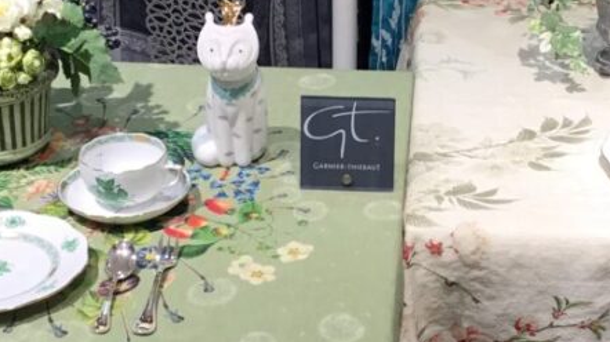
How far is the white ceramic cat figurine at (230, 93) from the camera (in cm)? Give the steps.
Edge pixels: (235, 0), (228, 166)
Actual size: about 17.5 cm
Size in the image = sqrt((235 - 228)^2 + (166 - 0)^2) = 166 px
Focal length: about 1350 px
Depth = focal length * actual size / size in the image = 1350 * 17.5 / 166 = 142.3 cm
